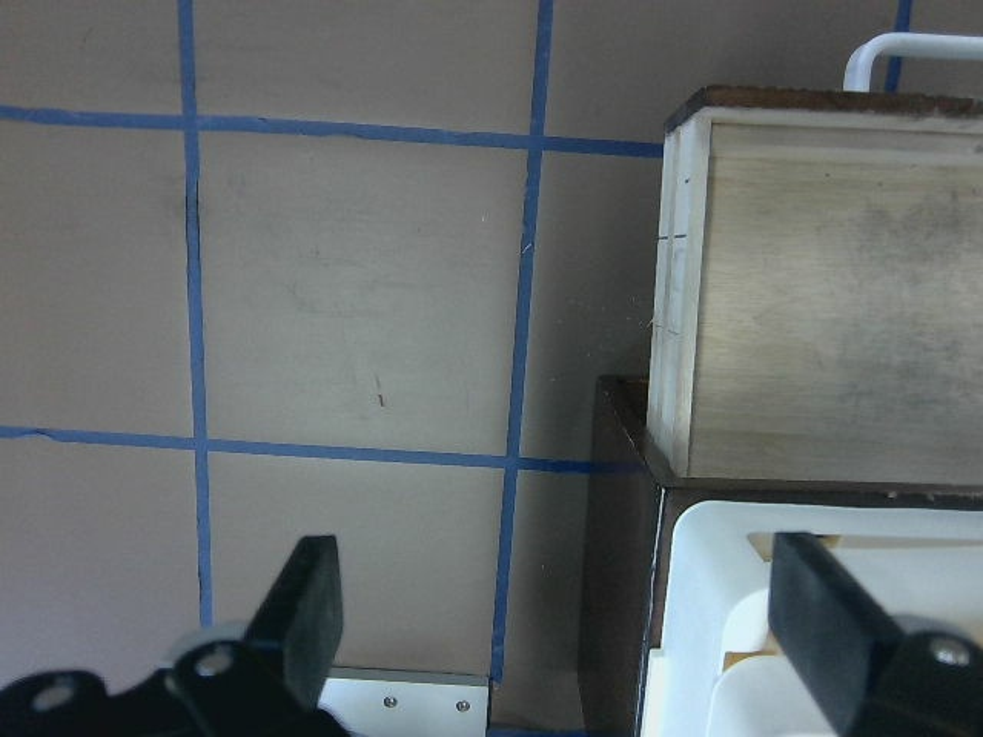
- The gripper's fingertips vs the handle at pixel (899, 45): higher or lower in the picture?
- Lower.
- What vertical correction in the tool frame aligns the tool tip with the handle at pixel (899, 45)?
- Up: 0.152 metres.
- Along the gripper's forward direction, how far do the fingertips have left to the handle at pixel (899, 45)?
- Roughly 0.226 metres.
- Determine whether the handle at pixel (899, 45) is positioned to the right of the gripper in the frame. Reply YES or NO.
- YES.
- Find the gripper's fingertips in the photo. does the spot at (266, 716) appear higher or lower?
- Lower.
